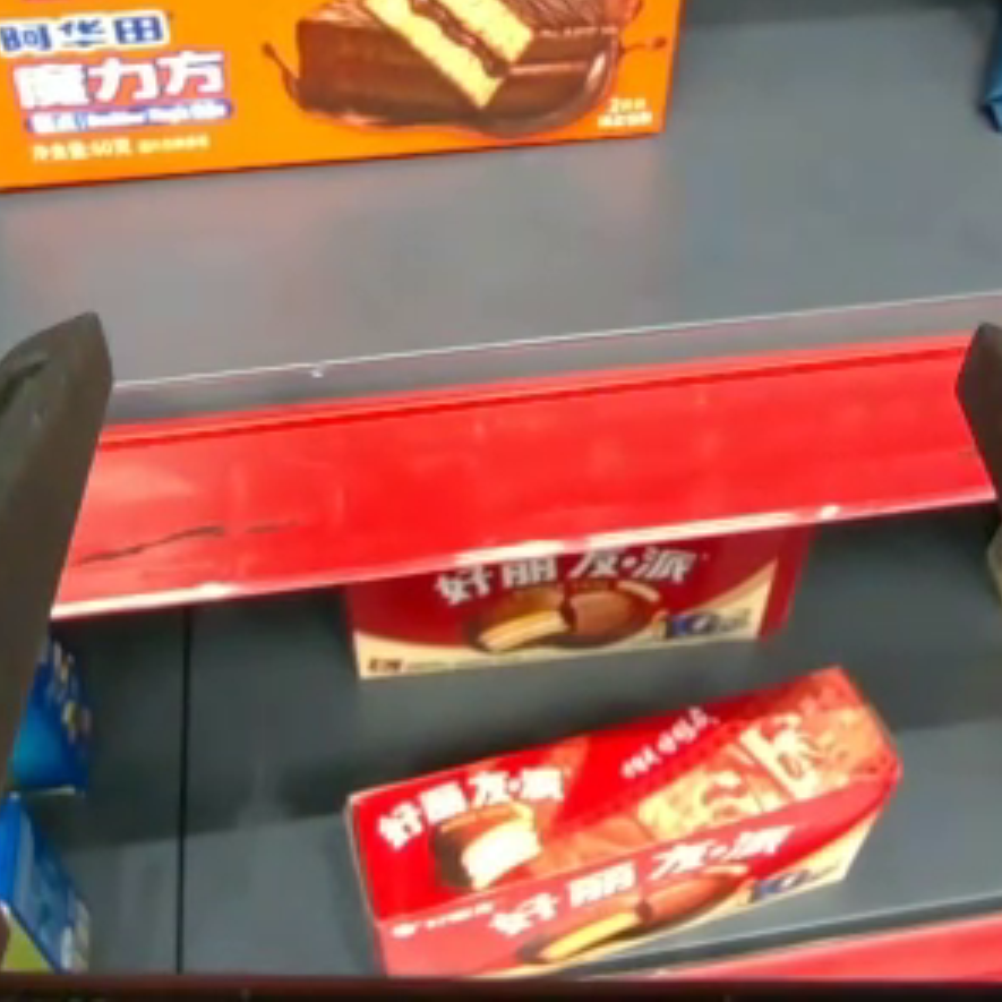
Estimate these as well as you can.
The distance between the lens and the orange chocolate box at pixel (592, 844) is 477 millimeters.
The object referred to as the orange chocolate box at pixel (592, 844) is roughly 243 millimeters long.
